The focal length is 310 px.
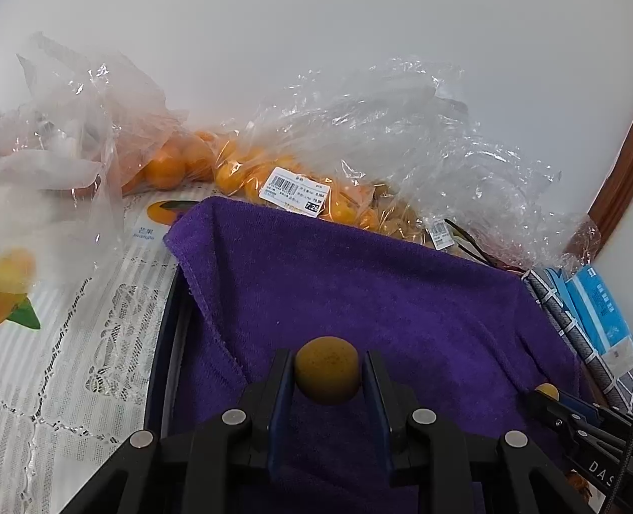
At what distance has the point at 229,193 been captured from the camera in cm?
27.9

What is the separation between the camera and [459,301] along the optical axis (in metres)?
0.264

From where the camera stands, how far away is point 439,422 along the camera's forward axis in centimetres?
6.8

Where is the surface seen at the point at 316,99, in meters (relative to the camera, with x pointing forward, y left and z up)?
(0.313, 0.002, 0.177)

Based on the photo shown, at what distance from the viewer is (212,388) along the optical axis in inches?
4.95

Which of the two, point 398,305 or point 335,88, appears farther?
point 335,88

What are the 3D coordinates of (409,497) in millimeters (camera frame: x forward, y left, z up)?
(112, -45, -117)

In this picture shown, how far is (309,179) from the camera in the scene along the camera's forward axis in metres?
0.284

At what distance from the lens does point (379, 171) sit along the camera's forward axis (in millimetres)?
329

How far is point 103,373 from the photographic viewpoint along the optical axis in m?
0.116

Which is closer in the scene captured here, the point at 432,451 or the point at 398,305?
the point at 432,451

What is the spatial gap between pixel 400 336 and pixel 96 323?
7.60 inches

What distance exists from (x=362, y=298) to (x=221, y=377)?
12.4cm

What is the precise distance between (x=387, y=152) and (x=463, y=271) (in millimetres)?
157

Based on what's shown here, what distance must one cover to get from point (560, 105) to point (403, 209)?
369 mm

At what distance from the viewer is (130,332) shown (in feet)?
0.462

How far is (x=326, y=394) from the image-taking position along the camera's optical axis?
10.4 cm

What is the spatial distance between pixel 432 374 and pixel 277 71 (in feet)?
1.083

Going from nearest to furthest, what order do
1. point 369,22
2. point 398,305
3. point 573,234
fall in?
point 398,305 < point 369,22 < point 573,234

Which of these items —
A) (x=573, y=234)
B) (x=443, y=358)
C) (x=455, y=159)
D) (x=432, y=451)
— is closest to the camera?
(x=432, y=451)

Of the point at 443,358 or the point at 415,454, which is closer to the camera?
the point at 415,454

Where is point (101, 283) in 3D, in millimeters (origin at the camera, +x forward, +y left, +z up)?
(155, 132, -13)

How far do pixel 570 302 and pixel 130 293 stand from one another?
48.8 centimetres
